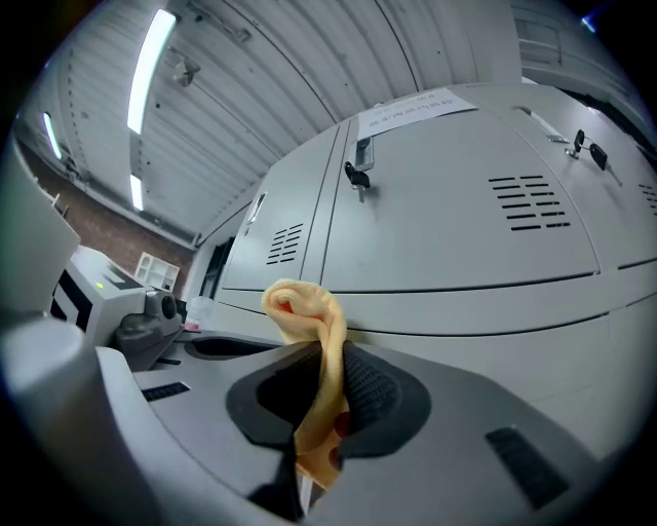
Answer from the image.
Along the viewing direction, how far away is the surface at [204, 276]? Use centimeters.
About 305.0 centimeters
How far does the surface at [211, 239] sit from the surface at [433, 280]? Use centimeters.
About 420.5 centimeters
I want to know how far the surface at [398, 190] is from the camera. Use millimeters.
About 149 millimeters
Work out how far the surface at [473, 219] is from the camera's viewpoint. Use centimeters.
About 9.7 centimeters
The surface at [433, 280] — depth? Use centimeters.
About 10.1 centimeters
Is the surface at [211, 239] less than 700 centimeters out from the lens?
Yes
